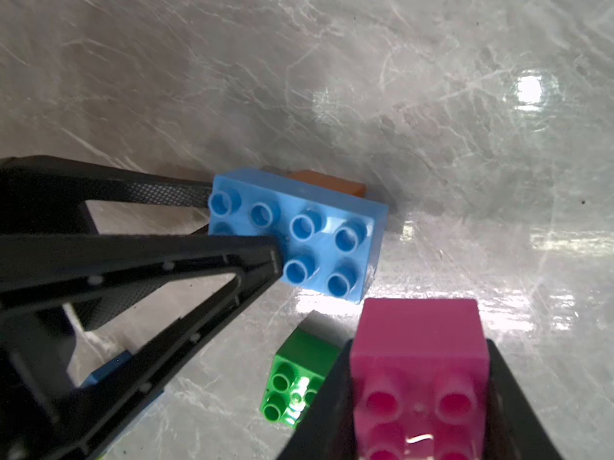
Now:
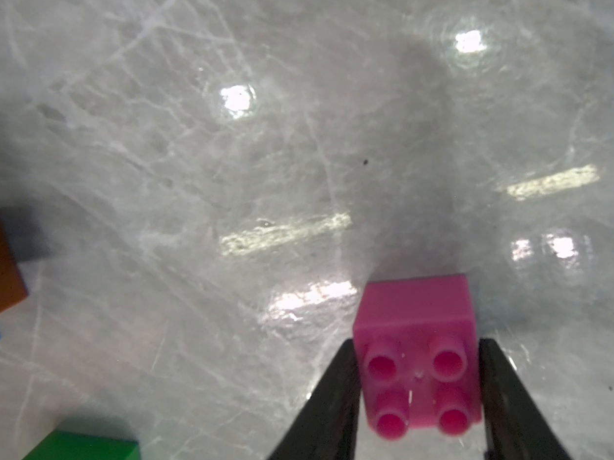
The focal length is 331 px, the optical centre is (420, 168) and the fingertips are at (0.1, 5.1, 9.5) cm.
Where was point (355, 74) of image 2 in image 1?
[594, 145]
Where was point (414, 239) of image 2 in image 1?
[602, 262]
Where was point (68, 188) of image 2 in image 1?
[378, 169]
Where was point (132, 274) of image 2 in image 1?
[396, 235]
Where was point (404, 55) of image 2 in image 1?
out of view
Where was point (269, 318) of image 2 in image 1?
[480, 290]
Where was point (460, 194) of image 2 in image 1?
out of view
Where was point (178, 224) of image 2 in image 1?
[440, 210]
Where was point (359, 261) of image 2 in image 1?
[556, 267]
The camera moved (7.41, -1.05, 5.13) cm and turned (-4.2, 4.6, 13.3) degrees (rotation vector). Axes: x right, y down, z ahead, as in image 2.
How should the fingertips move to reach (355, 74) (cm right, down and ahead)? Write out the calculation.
Match in image 1: (594, 145)
Lens distortion: small
Without the rotation = (594, 145) rotated by (4.2, -4.6, -13.3) degrees = (551, 86)
Disparity in x = 551 - 355 = 196 px
Pixels from centre = 551 - 420 = 131 px
Depth = (focal length * move right - pixels from centre * move ahead) / disparity = (331 * 7.41 - 131 * 5.13) / 196 = (2452.71 - 672.03) / 196 = 1780.68 / 196 = 9.1 cm
Right of the camera ~ -1.8 cm
Down from the camera ~ -2.4 cm
Offset = (right, down, depth) - fingertips = (-1.8, -2.4, 9.1) - (0.1, 5.1, 9.5) = (-1.9, -7.5, -0.4) cm
If I closed now, would that point be between the fingertips? no
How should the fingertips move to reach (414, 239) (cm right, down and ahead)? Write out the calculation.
Match in image 1: (602, 262)
Lens distortion: small
Without the rotation = (602, 262) rotated by (4.2, -4.6, -13.3) degrees = (580, 194)
Disparity in x = 580 - 414 = 166 px
Pixels from centre = 580 - 420 = 160 px
Depth = (focal length * move right - pixels from centre * move ahead) / disparity = (331 * 7.41 - 160 * 5.13) / 166 = (2452.71 - 820.8) / 166 = 1631.91 / 166 = 9.8 cm
Right of the camera = (x - centre x) * depth / focal length = (414 - 420) * 9.8 / 331 = -0.2 cm
Down from the camera = (y - centre y) * depth / focal length = (239 - 168) * 9.8 / 331 = 2.1 cm
Offset = (right, down, depth) - fingertips = (-0.2, 2.1, 9.8) - (0.1, 5.1, 9.5) = (-0.3, -3.0, 0.3) cm
If I closed now, would that point be between the fingertips? no
